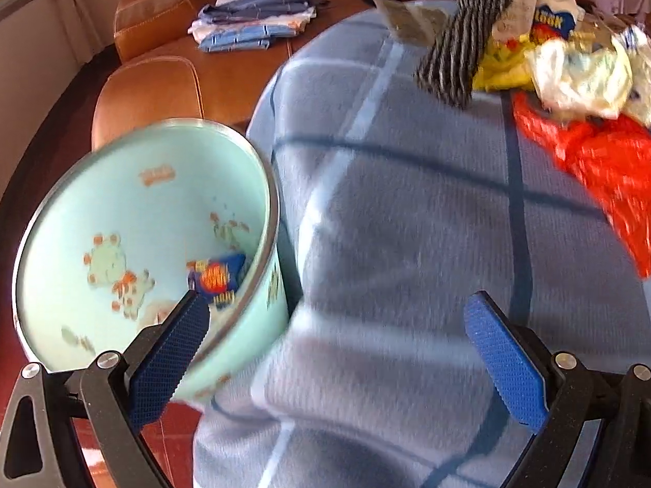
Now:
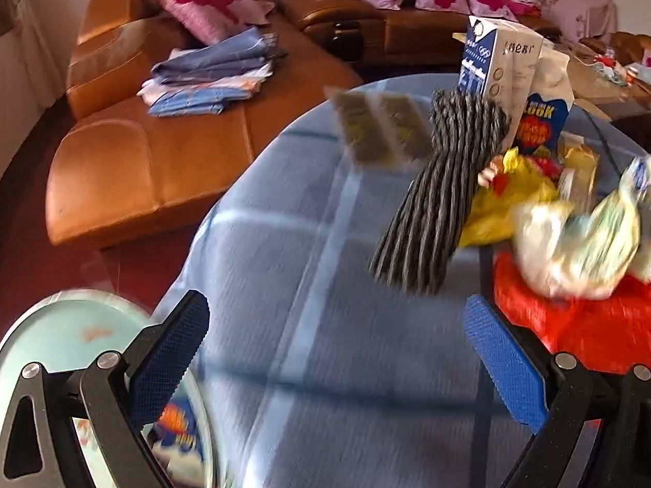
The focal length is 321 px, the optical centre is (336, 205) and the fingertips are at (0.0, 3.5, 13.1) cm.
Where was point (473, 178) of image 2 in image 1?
[488, 24]
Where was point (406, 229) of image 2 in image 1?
[440, 48]
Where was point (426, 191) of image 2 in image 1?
[453, 25]
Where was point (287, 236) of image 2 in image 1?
[346, 69]
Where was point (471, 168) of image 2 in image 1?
[486, 17]
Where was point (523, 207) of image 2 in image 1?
[532, 52]
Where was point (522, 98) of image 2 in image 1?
[531, 3]
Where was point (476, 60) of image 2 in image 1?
out of view
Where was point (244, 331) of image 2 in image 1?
[312, 118]
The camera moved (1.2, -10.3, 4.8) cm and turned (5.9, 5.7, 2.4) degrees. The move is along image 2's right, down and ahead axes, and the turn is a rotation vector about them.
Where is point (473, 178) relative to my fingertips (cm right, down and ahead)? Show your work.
Same point in image 1: (488, 24)
Lens distortion: too large to triangulate
Depth ≈ 16.3 cm
Right of the camera ≈ 7.5 cm
Down from the camera ≈ -1.4 cm
Offset = (right, down, depth) - fingertips = (7.5, -1.4, 16.3) - (0.0, 3.5, 13.1) = (7.5, -4.9, 3.2) cm
Between the fingers? no
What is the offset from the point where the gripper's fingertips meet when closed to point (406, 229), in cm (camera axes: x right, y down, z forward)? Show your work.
Same point in image 1: (440, 48)
Lens distortion: too large to triangulate
Depth ≈ 16.3 cm
Right of the camera = (x - centre x) * depth / focal length = (406 - 336) * 16.3 / 321 = 3.6 cm
Down from the camera = (y - centre y) * depth / focal length = (229 - 205) * 16.3 / 321 = 1.2 cm
Offset = (right, down, depth) - fingertips = (3.6, 1.2, 16.3) - (0.0, 3.5, 13.1) = (3.6, -2.3, 3.2) cm
Between the fingers? no
